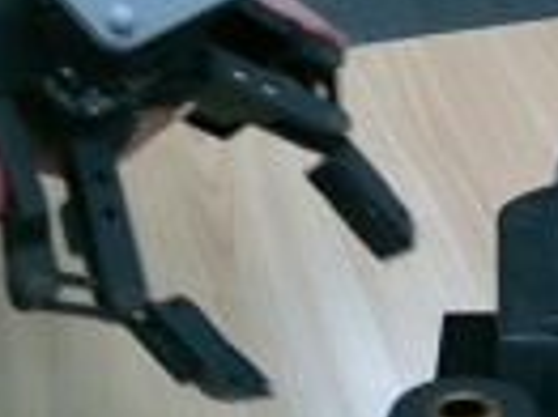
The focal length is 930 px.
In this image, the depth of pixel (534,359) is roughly 8 centimetres.
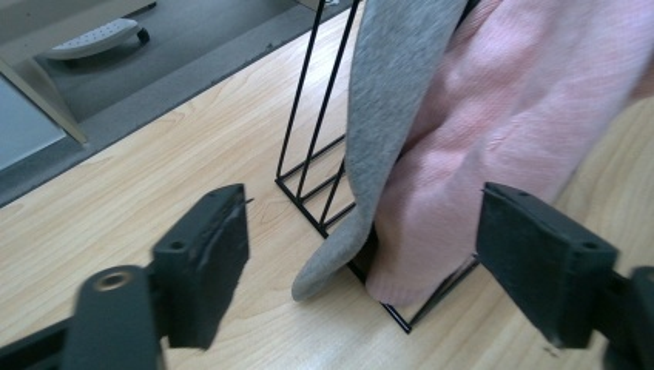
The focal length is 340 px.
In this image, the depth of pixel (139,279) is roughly 6 centimetres.
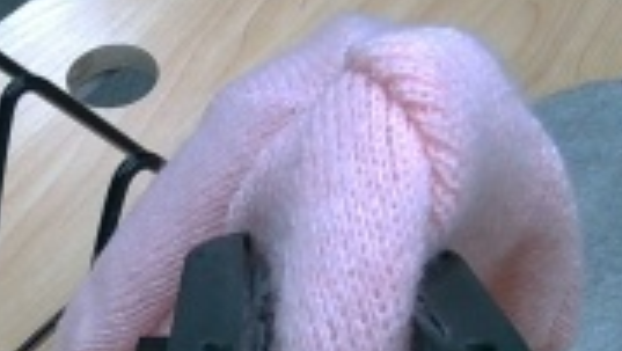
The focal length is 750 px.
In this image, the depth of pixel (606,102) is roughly 40 centimetres.
